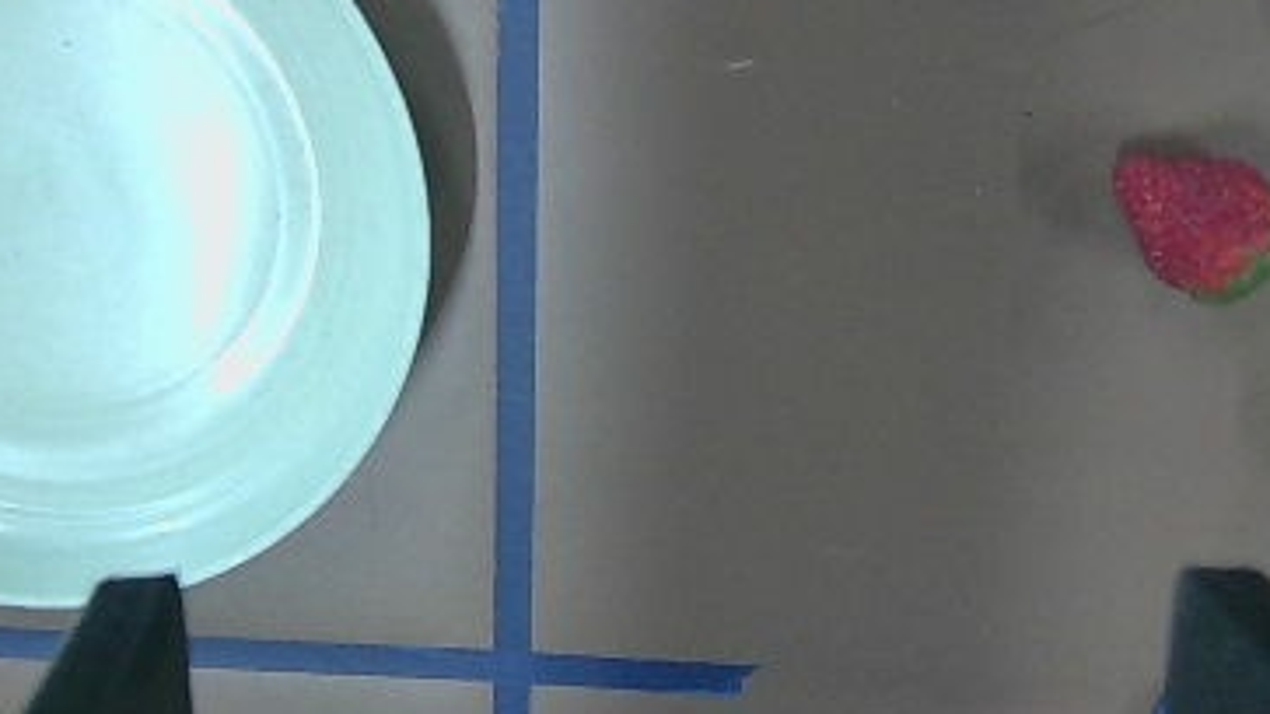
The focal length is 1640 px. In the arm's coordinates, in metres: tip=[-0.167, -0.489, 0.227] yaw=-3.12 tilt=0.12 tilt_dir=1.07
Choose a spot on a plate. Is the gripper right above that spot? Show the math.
Plate: at (5, 187)
Going straight down, the gripper lands at: (686, 87)
Gap right in the image ~ -0.161 m
Gap up in the image ~ -0.023 m
Image right, in the arm's axes = (cos(yaw), sin(yaw)) = (cos(-3.12), sin(-3.12)) = (-1.000, -0.022)
Image up, in the arm's axes = (-sin(yaw), cos(yaw)) = (0.022, -1.000)
Move = gap right * image right + gap up * image up = -0.161 * (-1.000, -0.022) + (-0.023) * (0.022, -1.000) = (0.160, 0.027) m
Goal = tip + move = (-0.167, -0.489) + (0.160, 0.027) = (-0.007, -0.462) m
Length of the move = sqrt(0.160**2 + 0.027**2) = 0.162 m
Lined up (within 0.02 m)? 0.162 >= 0.02, so no
